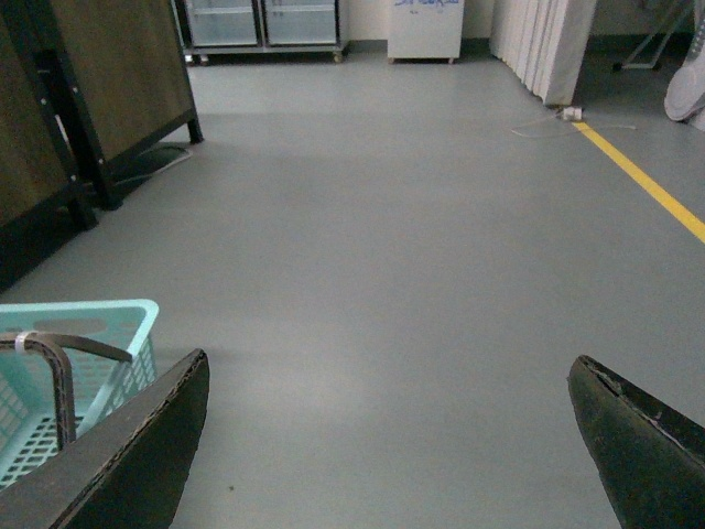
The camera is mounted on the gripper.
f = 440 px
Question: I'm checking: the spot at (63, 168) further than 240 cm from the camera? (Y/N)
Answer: N.

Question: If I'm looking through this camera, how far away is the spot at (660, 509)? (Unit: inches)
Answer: 2.9 in.

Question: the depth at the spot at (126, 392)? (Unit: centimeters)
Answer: 54.9 cm.

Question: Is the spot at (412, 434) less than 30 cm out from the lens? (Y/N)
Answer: N.

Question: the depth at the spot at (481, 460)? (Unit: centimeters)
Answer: 64.5 cm.

